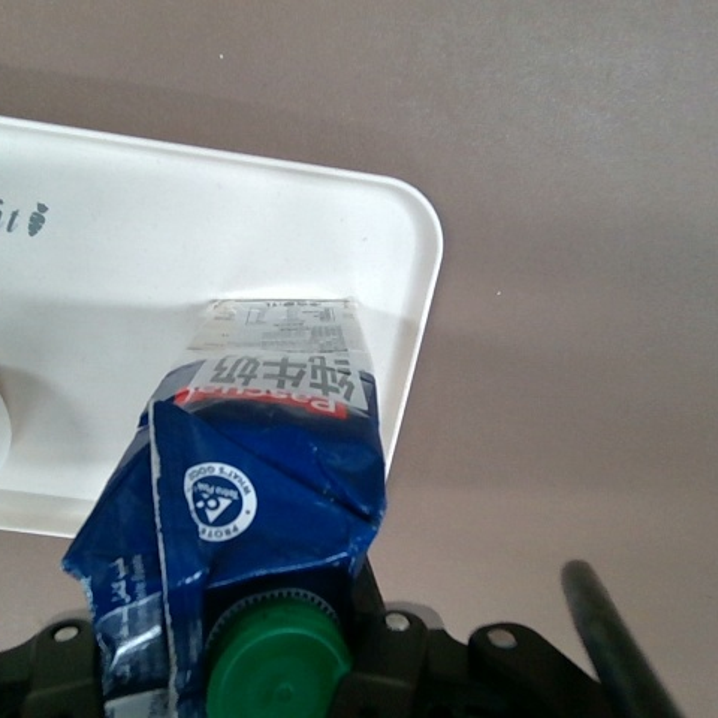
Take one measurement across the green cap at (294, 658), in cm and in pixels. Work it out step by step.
Real size ≈ 2.7 cm
Edges: (210, 658), (349, 658)
Size in the image = 349 − 210 = 139 px
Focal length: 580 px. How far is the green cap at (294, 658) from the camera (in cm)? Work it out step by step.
Depth = focal length × real size ÷ size in the image = 580 × 2.7 ÷ 139 = 11.3 cm
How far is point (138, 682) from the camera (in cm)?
11.6
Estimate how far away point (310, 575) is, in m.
0.119
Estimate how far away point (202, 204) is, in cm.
27.2
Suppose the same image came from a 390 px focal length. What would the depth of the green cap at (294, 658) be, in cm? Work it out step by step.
Depth = focal length × real size ÷ size in the image = 390 × 2.7 ÷ 139 = 7.6 cm
